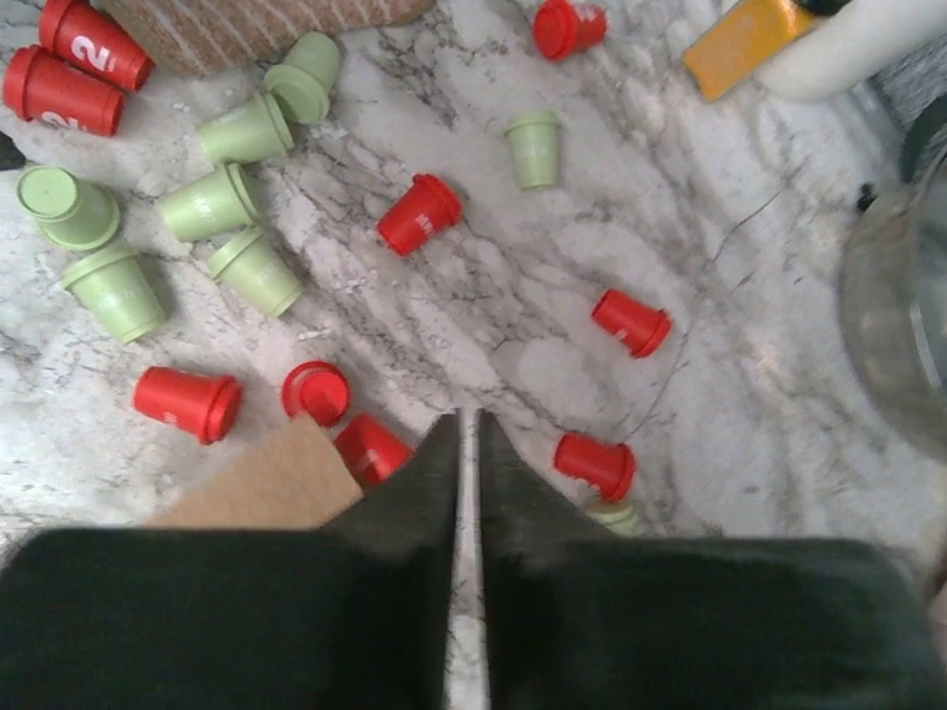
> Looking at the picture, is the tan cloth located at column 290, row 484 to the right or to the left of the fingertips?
Left
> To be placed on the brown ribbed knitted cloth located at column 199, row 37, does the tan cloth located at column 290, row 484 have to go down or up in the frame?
Up
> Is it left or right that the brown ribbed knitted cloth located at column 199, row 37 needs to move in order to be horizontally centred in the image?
Right
